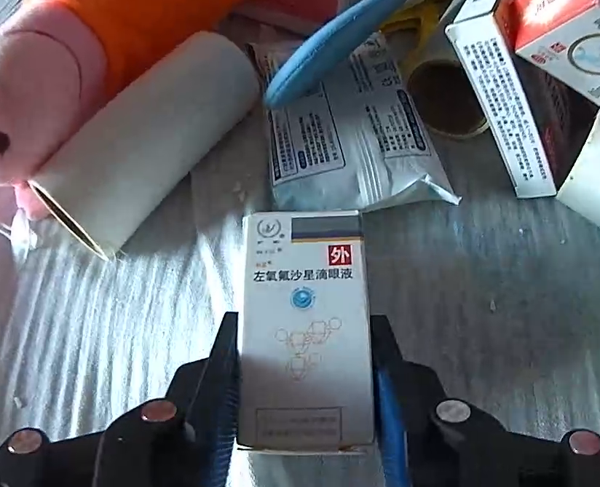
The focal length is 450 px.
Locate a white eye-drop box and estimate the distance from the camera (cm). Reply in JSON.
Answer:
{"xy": [304, 325], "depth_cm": 10.6}

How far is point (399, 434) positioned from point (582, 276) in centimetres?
12.9

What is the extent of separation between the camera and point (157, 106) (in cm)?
16.5

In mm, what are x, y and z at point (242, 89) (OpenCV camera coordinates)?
(-25, -66, 184)

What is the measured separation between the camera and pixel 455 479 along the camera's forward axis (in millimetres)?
64

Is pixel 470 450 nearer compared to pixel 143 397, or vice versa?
pixel 470 450

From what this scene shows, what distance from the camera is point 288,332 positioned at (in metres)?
0.106

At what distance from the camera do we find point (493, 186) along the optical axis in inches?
7.24

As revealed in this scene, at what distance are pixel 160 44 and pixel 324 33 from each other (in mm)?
88

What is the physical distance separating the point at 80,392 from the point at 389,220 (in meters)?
0.138

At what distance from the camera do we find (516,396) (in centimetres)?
13.8

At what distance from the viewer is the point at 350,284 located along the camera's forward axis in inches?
4.27

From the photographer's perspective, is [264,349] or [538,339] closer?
[264,349]

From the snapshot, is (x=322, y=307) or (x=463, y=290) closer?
(x=322, y=307)

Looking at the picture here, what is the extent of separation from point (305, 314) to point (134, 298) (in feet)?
0.283

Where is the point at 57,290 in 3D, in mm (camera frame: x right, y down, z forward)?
(-101, 21, 167)

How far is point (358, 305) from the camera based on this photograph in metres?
0.106

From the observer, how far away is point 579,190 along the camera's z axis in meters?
0.155
